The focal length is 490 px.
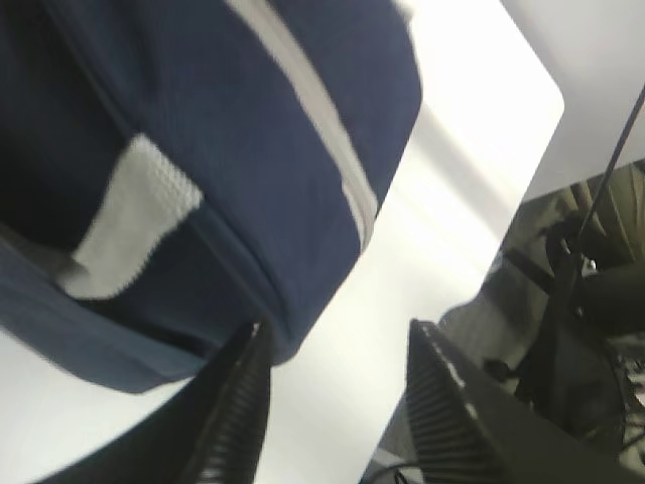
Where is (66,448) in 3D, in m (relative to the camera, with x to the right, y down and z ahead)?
(-0.121, 0.105, 0.237)

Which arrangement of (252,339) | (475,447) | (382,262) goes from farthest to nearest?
1. (382,262)
2. (252,339)
3. (475,447)

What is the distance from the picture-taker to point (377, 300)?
0.361m

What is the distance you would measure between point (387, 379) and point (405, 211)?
129mm

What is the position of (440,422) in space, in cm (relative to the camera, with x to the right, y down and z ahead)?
(2.1, 3.6, 9.0)

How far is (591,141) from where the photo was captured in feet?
2.195

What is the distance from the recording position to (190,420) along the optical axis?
0.075m

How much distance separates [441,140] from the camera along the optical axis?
0.439 metres

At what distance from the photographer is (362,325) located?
1.141 feet

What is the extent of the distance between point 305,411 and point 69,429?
132mm

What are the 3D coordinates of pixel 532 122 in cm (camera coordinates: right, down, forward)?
(22.8, -11.2, 54.1)

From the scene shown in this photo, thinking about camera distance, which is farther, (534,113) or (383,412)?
(534,113)

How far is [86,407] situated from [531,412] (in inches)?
9.06

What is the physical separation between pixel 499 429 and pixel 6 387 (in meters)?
0.233

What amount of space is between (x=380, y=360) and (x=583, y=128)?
48.5cm

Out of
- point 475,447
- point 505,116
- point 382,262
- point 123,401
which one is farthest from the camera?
point 505,116

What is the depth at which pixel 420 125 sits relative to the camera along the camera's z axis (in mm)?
426

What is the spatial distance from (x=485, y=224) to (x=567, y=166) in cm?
33.6

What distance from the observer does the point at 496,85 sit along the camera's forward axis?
0.516m

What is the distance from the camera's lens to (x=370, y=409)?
0.336m

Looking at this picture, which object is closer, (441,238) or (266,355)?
(266,355)

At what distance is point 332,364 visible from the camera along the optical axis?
0.327 m

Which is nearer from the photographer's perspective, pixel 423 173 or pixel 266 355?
pixel 266 355
